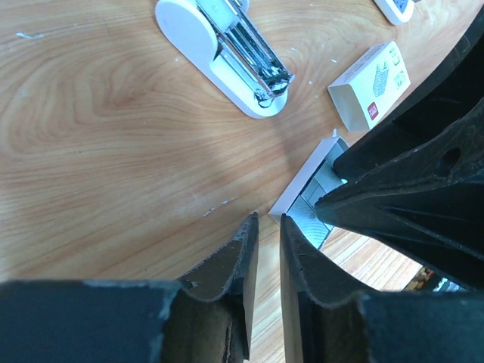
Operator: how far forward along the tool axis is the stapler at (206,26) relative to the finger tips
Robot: Approximately 3.5 cm
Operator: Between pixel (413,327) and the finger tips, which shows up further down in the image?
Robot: Pixel (413,327)
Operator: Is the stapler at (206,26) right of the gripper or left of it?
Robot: Left
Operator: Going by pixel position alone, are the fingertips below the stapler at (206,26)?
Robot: Yes
